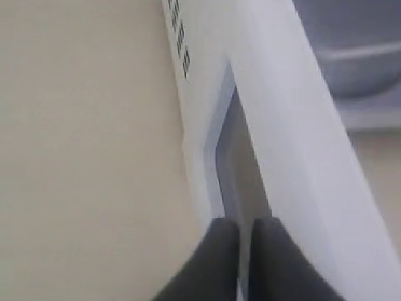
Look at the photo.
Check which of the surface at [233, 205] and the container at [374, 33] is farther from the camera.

the container at [374, 33]

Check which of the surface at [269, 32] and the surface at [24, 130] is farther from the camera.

the surface at [24, 130]

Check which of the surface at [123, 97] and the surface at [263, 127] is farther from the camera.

the surface at [123, 97]

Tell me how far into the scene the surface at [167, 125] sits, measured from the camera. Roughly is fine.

approx. 58 cm

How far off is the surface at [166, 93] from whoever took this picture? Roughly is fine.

approx. 60 cm

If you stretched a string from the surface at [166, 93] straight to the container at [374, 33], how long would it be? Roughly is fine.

approx. 24 cm

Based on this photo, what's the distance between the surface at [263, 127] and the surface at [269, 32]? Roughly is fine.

approx. 6 cm

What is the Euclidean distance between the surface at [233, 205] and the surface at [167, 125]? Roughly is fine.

approx. 18 cm

